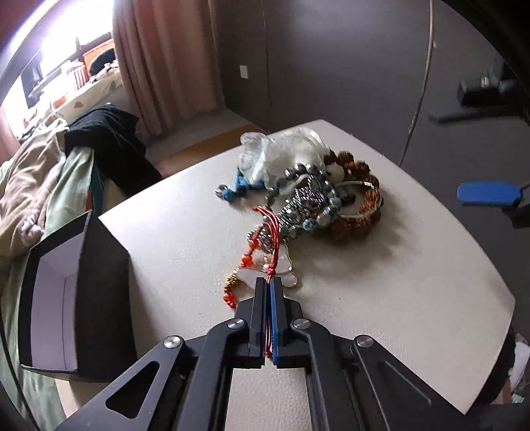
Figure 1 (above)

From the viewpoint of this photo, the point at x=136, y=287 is 13.7 centimetres away.
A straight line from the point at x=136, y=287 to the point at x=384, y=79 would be 67.9 centimetres long.
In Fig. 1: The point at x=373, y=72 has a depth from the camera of 39.2 centimetres.
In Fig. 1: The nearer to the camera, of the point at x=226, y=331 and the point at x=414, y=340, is the point at x=226, y=331.
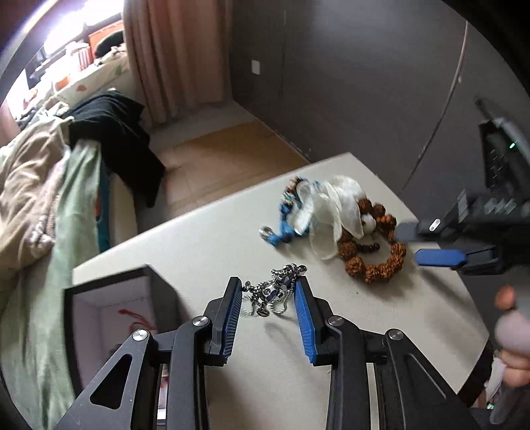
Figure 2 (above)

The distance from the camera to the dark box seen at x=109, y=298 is 14.2 centimetres.
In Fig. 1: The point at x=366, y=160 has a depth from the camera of 20.3 centimetres.
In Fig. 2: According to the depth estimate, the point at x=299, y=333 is 15.7 centimetres from the camera.
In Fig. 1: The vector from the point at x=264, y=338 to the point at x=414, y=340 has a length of 11.0 centimetres.
